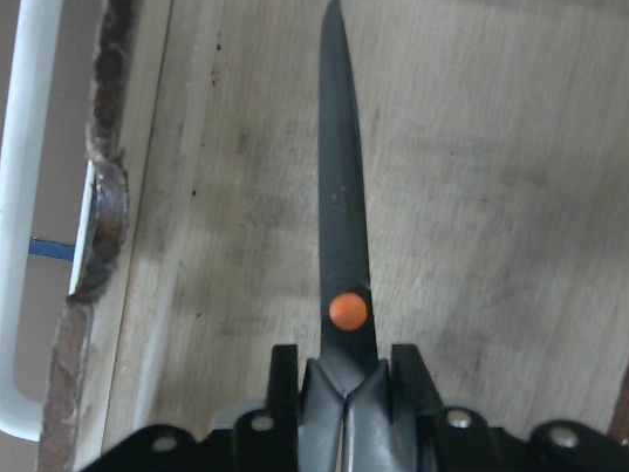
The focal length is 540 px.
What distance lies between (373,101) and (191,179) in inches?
2.90

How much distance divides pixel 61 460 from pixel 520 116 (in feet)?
0.631

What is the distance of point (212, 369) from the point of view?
215mm

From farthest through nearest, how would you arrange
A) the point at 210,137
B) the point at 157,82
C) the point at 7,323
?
the point at 210,137 > the point at 7,323 > the point at 157,82

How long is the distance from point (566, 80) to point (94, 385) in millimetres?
195

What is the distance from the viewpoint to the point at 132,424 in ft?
0.623

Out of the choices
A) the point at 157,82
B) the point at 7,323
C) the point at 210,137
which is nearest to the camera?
the point at 157,82

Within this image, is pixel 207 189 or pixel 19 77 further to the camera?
pixel 207 189

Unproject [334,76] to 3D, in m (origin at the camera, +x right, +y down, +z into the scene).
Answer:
(0.006, -0.046, 0.154)

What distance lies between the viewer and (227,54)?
0.197 metres

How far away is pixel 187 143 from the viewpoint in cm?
17.8

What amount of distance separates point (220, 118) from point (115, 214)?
0.062 meters

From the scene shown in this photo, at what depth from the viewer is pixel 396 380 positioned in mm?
146

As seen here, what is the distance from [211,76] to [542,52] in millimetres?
124

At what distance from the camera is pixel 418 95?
202mm

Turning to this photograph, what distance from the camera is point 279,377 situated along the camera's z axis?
0.457 ft

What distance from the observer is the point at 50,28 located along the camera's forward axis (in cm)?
16.6

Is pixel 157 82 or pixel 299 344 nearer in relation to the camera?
pixel 157 82

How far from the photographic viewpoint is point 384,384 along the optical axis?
0.488 feet

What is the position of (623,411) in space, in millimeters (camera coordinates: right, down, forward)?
(87, 50, 156)

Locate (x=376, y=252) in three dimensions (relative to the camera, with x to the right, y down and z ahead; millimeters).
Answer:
(24, 6, 210)

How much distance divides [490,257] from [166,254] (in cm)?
12.2
